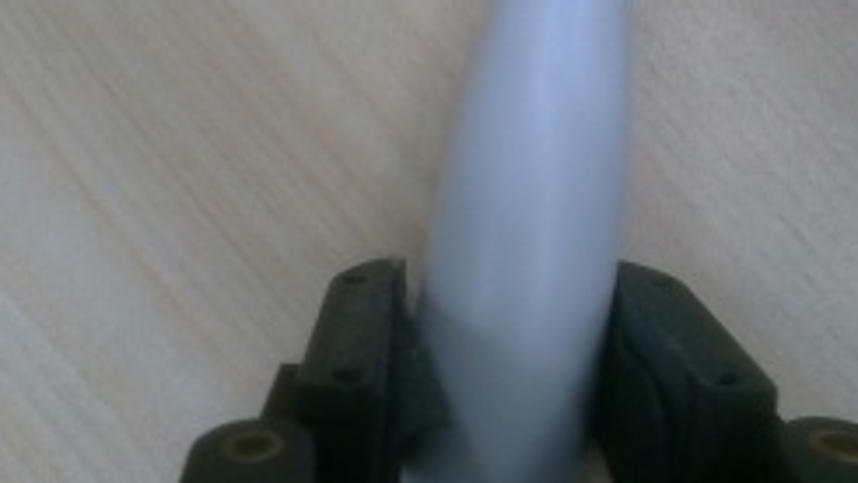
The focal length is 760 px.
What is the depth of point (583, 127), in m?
0.08
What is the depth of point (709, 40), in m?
0.11
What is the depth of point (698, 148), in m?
0.11
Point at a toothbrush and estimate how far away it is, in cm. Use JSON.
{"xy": [530, 204], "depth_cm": 8.3}
